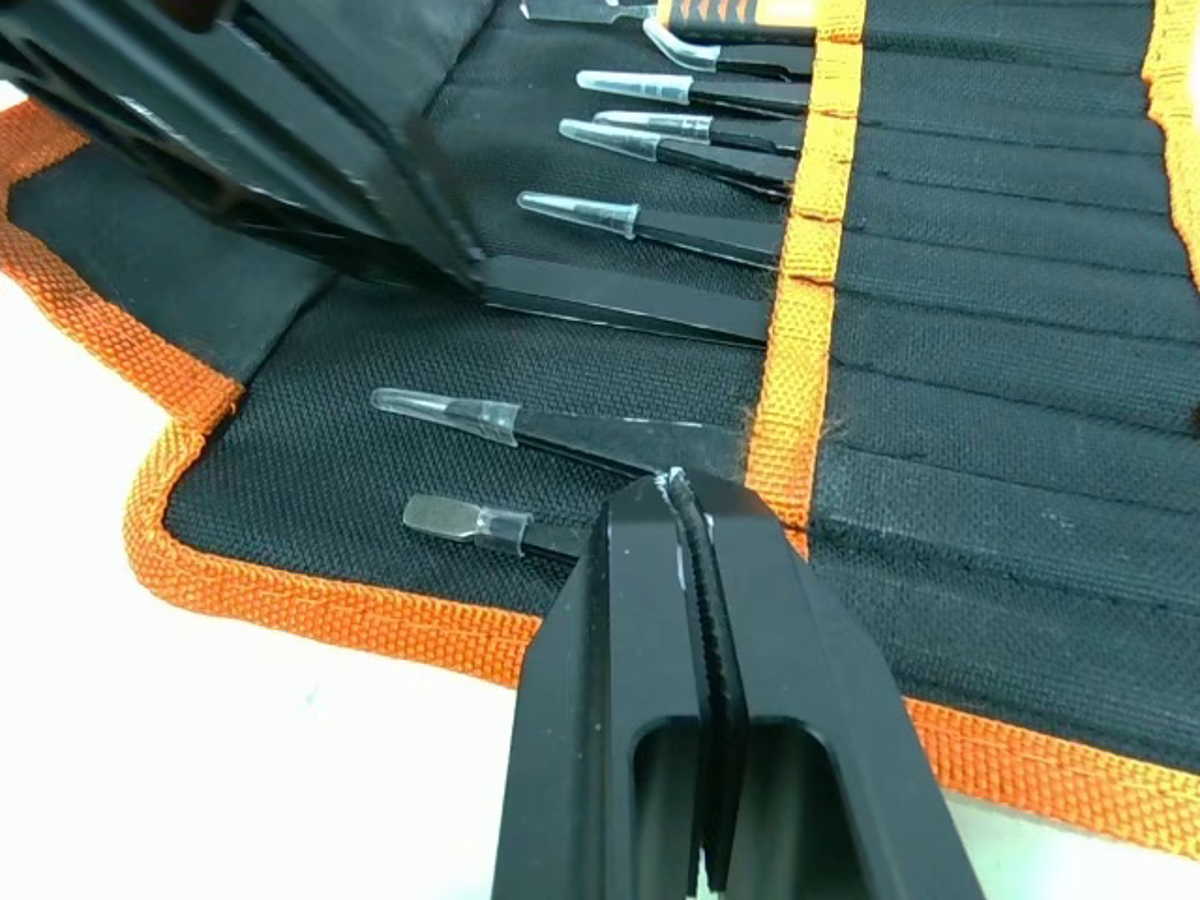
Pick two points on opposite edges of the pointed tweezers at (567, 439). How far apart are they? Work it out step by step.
True span: about 5.0 cm
Edges: (429, 423), (740, 459)
Apparent span = sqrt((740 - 429)^2 + (459 - 423)^2) = 313 px
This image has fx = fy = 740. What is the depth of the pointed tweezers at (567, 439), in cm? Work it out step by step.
Distance = focal length * true span / apparent span = 740 * 5.0 / 313 = 11.8 cm
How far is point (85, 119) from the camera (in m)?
0.10
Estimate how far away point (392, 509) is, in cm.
11.4
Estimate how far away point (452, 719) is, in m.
0.10
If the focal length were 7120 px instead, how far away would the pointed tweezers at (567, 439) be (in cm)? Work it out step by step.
Distance = focal length * true span / apparent span = 7120 * 5.0 / 313 = 113.7 cm
